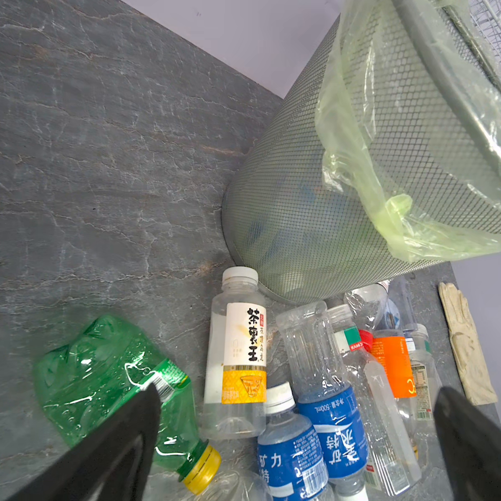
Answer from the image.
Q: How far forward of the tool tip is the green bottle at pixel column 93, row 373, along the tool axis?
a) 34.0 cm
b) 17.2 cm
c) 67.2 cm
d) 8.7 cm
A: d
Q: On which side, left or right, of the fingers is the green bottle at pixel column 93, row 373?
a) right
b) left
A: b
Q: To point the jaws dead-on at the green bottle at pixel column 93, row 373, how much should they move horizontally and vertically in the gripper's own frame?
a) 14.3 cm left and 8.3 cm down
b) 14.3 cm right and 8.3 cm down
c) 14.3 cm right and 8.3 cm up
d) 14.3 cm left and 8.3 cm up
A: a
